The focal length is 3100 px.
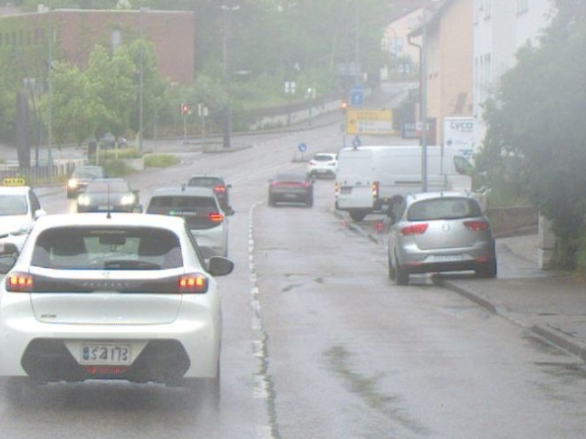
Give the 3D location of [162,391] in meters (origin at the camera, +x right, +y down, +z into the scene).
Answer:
(-0.91, 1.20, 21.76)

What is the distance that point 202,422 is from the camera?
21679 mm

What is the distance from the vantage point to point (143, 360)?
2180 cm

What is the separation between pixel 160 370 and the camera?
21.7m

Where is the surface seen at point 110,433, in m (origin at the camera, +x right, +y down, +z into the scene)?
(-1.25, 1.46, 21.24)

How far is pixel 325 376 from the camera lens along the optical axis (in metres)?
28.3

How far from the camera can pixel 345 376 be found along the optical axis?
93.0 feet

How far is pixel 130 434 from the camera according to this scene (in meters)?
21.5

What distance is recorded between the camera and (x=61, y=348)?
21.8m

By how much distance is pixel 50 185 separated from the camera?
6135 cm

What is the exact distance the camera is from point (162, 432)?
2173 centimetres
